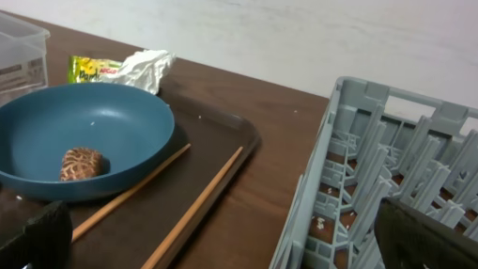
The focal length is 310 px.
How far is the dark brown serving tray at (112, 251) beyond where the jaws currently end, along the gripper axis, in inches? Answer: 4.5 inches.
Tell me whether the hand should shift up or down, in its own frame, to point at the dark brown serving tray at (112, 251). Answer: Down.
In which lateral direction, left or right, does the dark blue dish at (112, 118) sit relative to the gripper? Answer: Left.
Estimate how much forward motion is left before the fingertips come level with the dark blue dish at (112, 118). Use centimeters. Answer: 30.8 centimeters.
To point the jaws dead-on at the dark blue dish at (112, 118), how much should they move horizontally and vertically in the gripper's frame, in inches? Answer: Left 6.0 inches, down 4.4 inches.
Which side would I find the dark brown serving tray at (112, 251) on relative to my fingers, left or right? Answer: Left.
